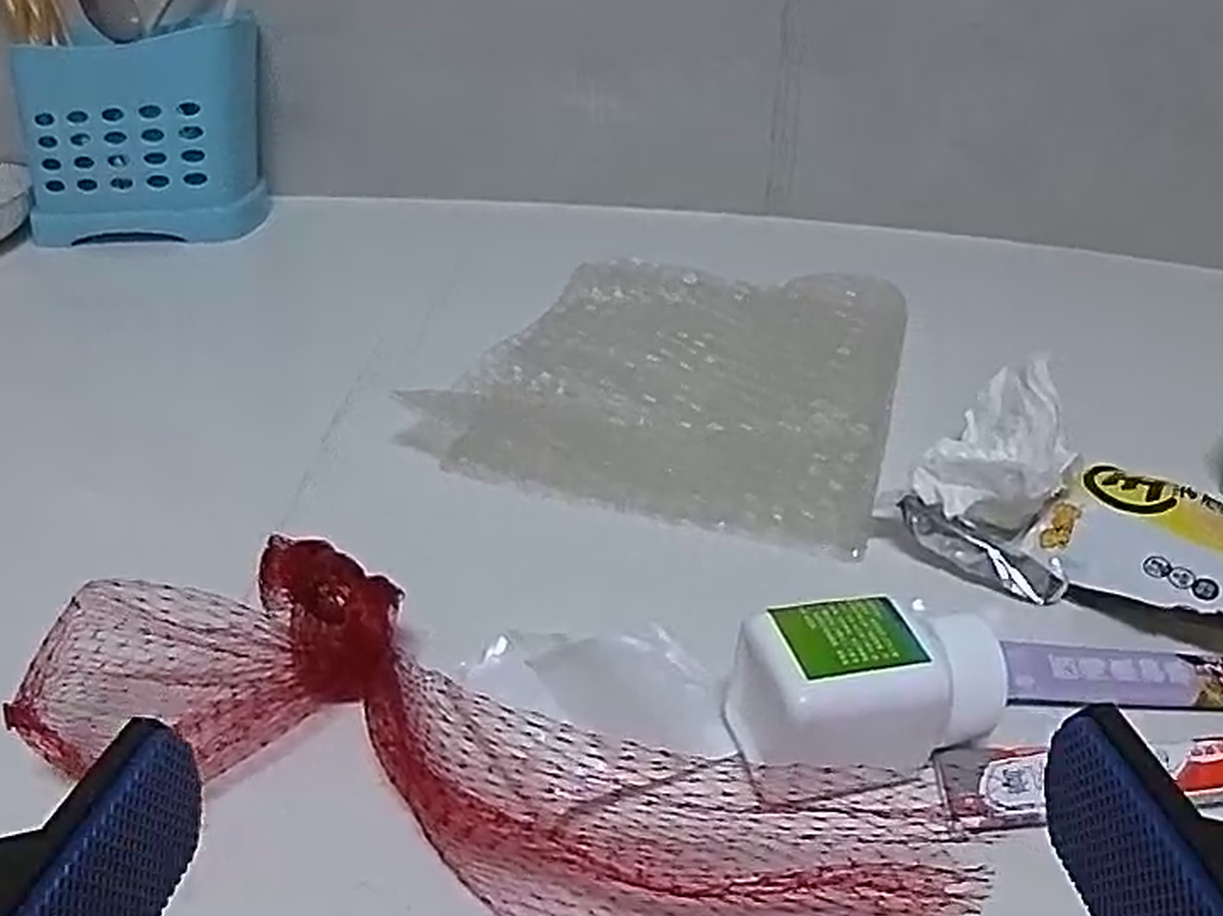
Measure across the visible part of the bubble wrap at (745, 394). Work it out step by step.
Actual size ≈ 18.2 cm
Edges: (493, 346), (891, 423)
Size in the image = sqrt((891 - 493)^2 + (423 - 346)^2) = 405 px
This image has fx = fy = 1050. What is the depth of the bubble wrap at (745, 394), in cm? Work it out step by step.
Depth = focal length * actual size / size in the image = 1050 * 18.2 / 405 = 47.2 cm
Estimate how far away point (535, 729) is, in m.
0.281
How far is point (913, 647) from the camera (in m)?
0.256
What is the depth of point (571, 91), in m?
0.618
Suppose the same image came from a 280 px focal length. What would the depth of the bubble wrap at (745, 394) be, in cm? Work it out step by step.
Depth = focal length * actual size / size in the image = 280 * 18.2 / 405 = 12.6 cm
